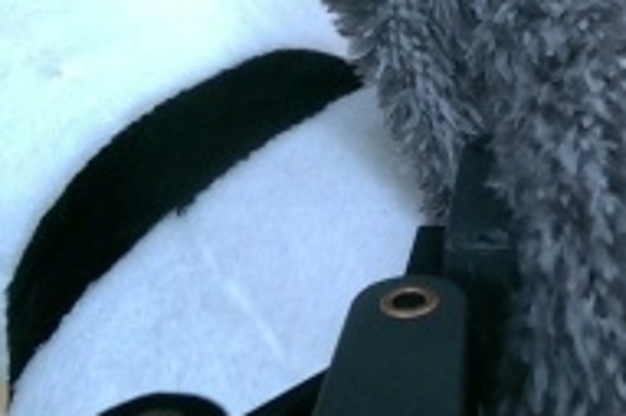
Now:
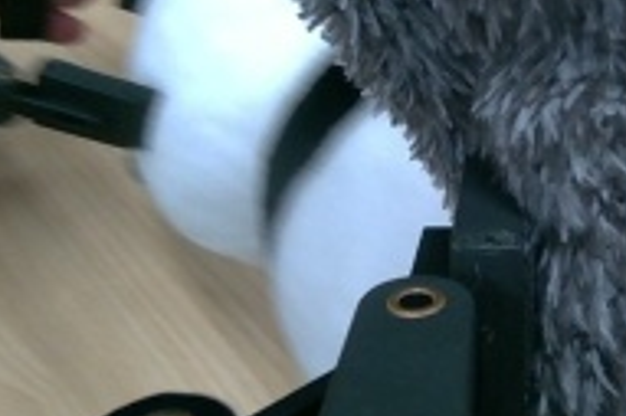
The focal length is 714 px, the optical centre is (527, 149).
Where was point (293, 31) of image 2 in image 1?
[49, 107]
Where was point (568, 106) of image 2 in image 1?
moved
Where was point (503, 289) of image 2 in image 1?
on the gripper
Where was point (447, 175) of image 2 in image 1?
on the gripper
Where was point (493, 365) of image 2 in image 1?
on the gripper
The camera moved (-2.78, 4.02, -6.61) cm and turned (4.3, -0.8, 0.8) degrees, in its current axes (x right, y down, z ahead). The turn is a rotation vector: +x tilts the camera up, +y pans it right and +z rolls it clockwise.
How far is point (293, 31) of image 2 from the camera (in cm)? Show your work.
Match in image 1: (49, 107)
Lens distortion: small
Corrected for the turn = (49, 107) rotated by (-4.3, 0.8, -0.8) degrees = (64, 167)
Disparity in x = 64 − 293 = -229 px
Pixels from centre = 64 − 527 = -463 px
Depth = (focal length × move right − pixels from centre × move ahead) ÷ disparity = (714 × (-2.78) − (-463) × (-6.61)) ÷ (-229) = (-1984.92 − 3060.43) ÷ (-229) = -5045.35 ÷ (-229) = 22.0 cm
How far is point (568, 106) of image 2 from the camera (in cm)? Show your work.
Match in image 1: it moved, so can't triangulate
Depth ≈ 8.3 cm
